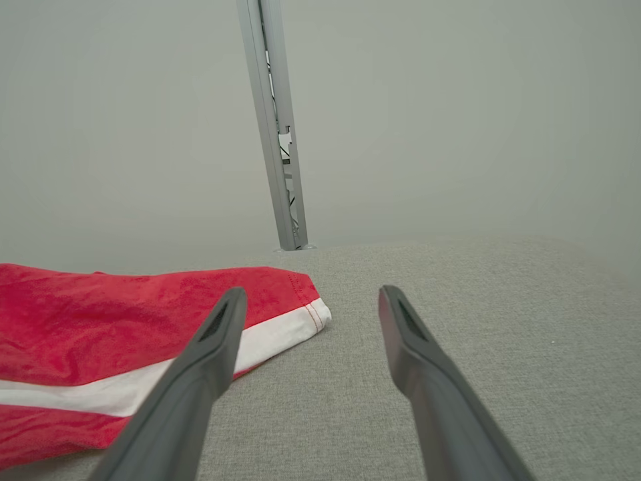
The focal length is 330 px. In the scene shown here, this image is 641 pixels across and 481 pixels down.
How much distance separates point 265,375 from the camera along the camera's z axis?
0.797 feet

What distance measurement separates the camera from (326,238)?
747mm

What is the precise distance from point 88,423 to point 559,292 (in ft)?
1.305

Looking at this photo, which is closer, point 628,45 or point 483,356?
point 483,356

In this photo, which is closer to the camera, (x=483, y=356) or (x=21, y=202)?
(x=483, y=356)

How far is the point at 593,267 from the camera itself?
36.3 cm

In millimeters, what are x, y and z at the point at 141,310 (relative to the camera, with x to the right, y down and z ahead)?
(-137, 53, 246)

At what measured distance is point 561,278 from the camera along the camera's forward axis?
0.343 m

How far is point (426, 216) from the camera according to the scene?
71.4cm

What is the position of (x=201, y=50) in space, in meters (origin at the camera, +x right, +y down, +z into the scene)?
(-0.212, -0.340, 0.573)

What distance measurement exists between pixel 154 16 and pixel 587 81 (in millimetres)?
769

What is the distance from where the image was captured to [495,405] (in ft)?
0.687

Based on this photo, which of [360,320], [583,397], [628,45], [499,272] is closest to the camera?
[583,397]

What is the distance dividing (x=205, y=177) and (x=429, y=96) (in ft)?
1.511

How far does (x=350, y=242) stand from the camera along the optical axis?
2.451 feet

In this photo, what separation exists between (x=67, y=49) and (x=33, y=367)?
61.4 centimetres

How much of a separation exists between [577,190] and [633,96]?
185mm

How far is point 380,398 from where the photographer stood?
219 millimetres

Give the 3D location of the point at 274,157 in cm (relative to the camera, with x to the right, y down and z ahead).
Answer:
(-9.5, -16.8, 66.4)

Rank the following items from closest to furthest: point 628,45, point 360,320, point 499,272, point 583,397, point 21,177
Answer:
point 583,397, point 360,320, point 499,272, point 628,45, point 21,177

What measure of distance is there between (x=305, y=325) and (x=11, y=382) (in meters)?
0.203

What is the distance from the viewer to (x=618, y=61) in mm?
568

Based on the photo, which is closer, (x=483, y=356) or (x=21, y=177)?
(x=483, y=356)
